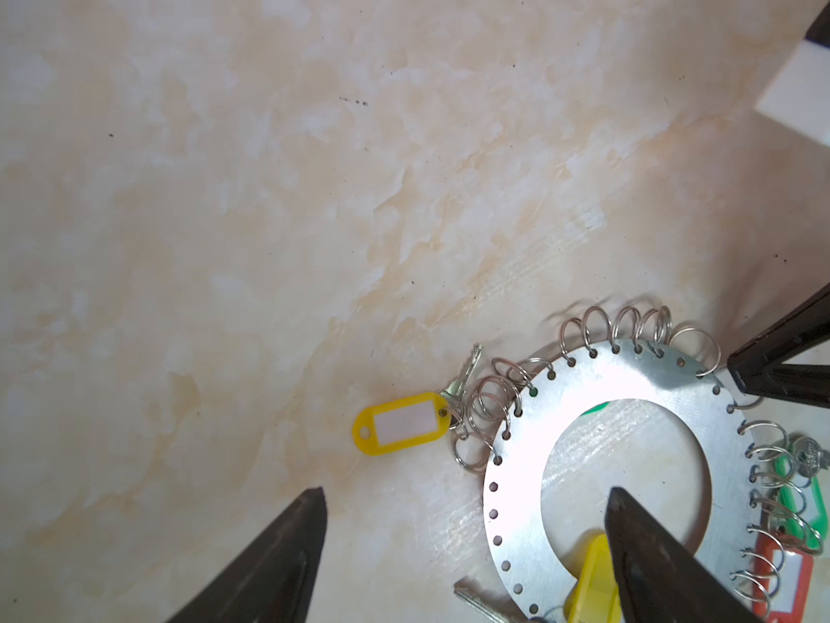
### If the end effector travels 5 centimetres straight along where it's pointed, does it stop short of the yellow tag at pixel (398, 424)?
yes

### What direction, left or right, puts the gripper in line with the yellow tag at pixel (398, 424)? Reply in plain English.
In this image, the yellow tag at pixel (398, 424) sits on the gripper's left.

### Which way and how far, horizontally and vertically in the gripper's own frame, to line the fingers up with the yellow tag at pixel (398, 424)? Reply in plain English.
To center the yellow tag at pixel (398, 424) on the tool axis, the gripper moves 3.1 centimetres left and 3.9 centimetres down.

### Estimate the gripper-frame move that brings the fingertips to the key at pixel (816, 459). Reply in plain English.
The hand-frame displacement from the fingertips to the key at pixel (816, 459) is 18.4 centimetres right, 6.0 centimetres down and 6.4 centimetres forward.

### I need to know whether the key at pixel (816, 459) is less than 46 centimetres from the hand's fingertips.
yes

